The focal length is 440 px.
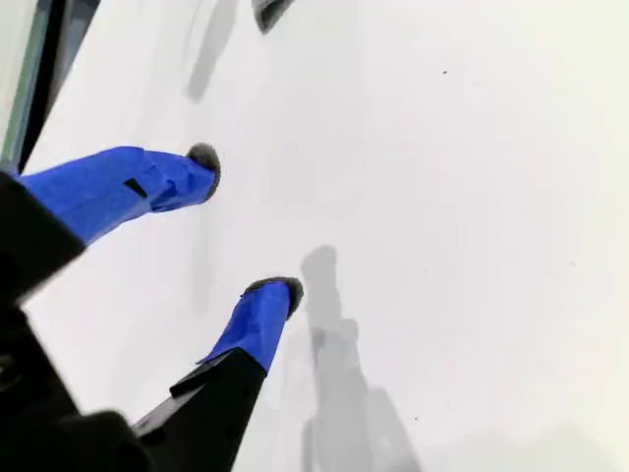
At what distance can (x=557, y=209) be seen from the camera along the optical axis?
106 mm

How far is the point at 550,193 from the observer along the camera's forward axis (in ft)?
0.352
